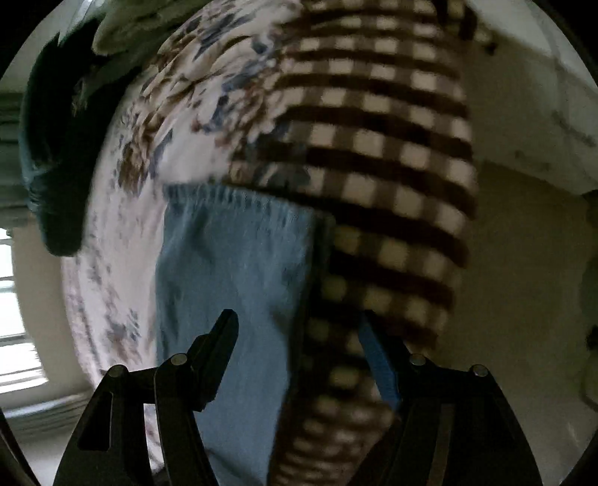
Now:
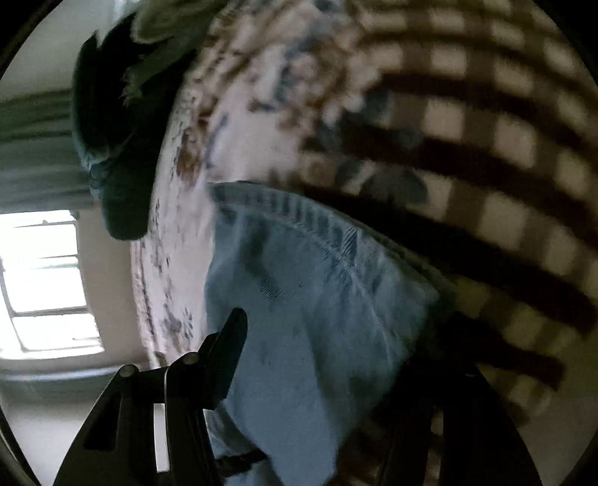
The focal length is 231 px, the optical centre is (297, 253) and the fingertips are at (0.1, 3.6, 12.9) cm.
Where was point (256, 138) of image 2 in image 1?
[198, 153]
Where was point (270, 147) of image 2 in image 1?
[209, 160]
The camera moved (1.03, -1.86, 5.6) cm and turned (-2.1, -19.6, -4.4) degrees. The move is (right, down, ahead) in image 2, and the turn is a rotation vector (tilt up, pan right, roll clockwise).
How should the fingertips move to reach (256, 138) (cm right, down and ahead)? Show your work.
Match in image 1: (198, 153)
Lens distortion: too large to triangulate
Depth: about 18.2 cm
Right of the camera: about -3.6 cm
Down from the camera: about -10.0 cm
From the fingertips = (right, down, depth) - fingertips = (-3.6, -10.0, 18.2) - (0.1, 3.6, 12.9) = (-3.7, -13.6, 5.3) cm
If I closed now, would that point be between the fingertips? no
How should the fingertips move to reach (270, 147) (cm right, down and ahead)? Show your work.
Match in image 1: (209, 160)
Lens distortion: too large to triangulate
Depth: about 16.7 cm
Right of the camera: about -2.1 cm
Down from the camera: about -8.3 cm
From the fingertips = (right, down, depth) - fingertips = (-2.1, -8.3, 16.7) - (0.1, 3.6, 12.9) = (-2.2, -11.9, 3.8) cm
If I closed now, would that point be between the fingertips? no
